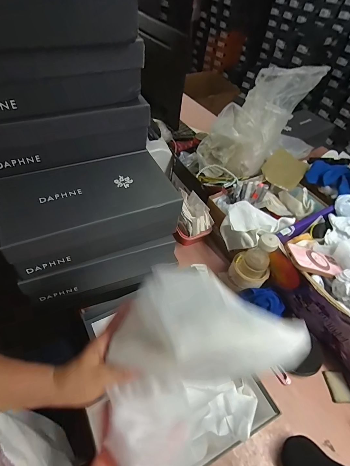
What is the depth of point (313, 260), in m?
0.574
